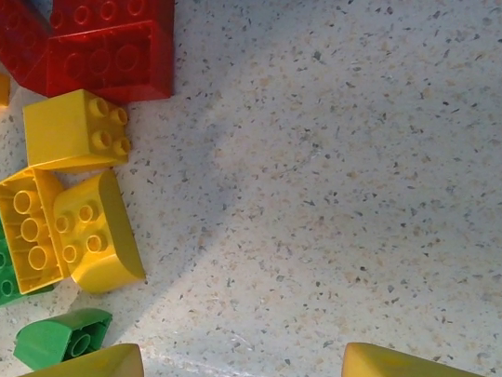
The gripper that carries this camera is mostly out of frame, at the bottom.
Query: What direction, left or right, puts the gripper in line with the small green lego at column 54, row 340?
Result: It's left for the small green lego at column 54, row 340.
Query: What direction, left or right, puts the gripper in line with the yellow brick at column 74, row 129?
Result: It's left for the yellow brick at column 74, row 129.
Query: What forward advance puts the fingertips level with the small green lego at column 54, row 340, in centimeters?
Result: About 6.6 cm.
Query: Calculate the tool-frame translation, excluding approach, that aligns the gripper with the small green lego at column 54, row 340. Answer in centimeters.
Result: The gripper should go 9.1 cm left and 5.6 cm down.
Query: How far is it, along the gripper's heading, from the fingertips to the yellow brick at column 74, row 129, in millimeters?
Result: About 107 mm along the axis.
